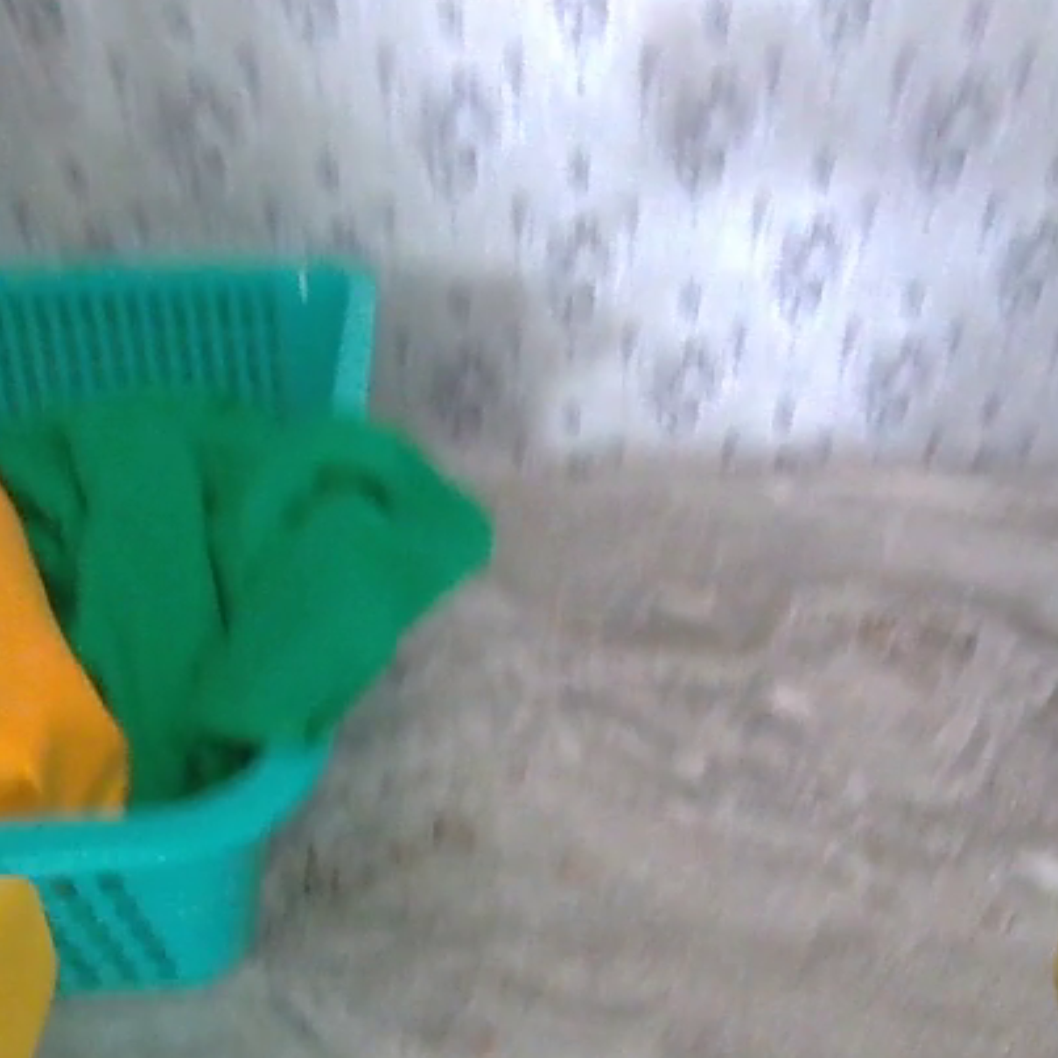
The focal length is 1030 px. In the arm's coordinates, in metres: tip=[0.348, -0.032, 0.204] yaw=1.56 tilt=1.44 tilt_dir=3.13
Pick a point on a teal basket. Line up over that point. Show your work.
Teal basket: at (208, 828)
Where the gripper would land: below the picture
Offset right in the picture ≈ -0.070 m
Offset up in the picture ≈ 0.086 m
Picture right, in the arm's axes = (cos(yaw), sin(yaw)) = (cos(1.56), sin(1.56)) = (0.011, 1.000)
Picture up, in the arm's axes = (-sin(yaw), cos(yaw)) = (-1.000, 0.011)
Move = offset right × picture right + offset up × picture up = -0.070 × (0.011, 1.000) + 0.086 × (-1.000, 0.011) = (-0.087, -0.069) m
Target = tip + move = (0.348, -0.032) + (-0.087, -0.069) = (0.261, -0.101) m
Distance to move = √((-0.087)² + (-0.069)²) = 0.111 m
Lined up already (within 0.02 m)? 0.111 ≥ 0.02, so no
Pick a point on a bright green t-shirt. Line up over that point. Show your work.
Bright green t-shirt: at (248, 576)
Where the gripper would land: below the picture
Offset right in the picture ≈ -0.086 m
Offset up in the picture ≈ 0.182 m
Picture right, in the arm's axes = (cos(yaw), sin(yaw)) = (cos(1.56), sin(1.56)) = (0.011, 1.000)
Picture up, in the arm's axes = (-sin(yaw), cos(yaw)) = (-1.000, 0.011)
Move = offset right × picture right + offset up × picture up = -0.086 × (0.011, 1.000) + 0.182 × (-1.000, 0.011) = (-0.183, -0.084) m
Target = tip + move = (0.348, -0.032) + (-0.183, -0.084) = (0.165, -0.116) m
Distance to move = √((-0.183)² + (-0.084)²) = 0.201 m
Lined up already (within 0.02 m)? 0.201 ≥ 0.02, so no
